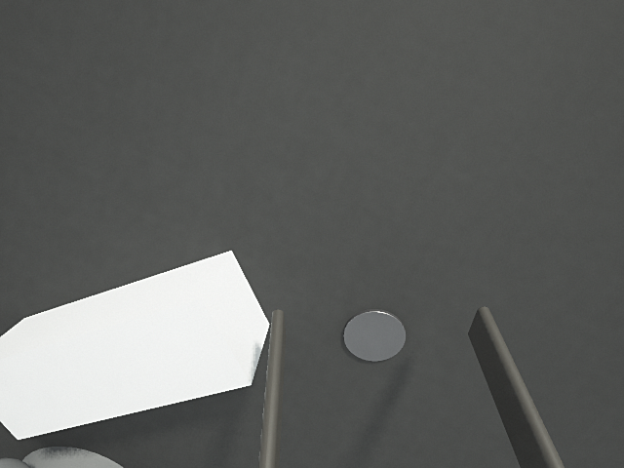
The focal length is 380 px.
- Report the depth value at the coin at (x=374, y=334).
- 15.5 centimetres.
- Tell me if the block at (x=132, y=349) is beyond 7 centimetres from the camera.
- Yes.
- Work out how far the point at (x=566, y=205) is from the camera's viewpoint.
- 12.9 centimetres.
- how far away is the point at (x=374, y=121) from the camera in this shot
- 12.3 centimetres.
- The point at (x=617, y=49) or the point at (x=603, y=261): which one is nearer the camera?
- The point at (x=617, y=49).
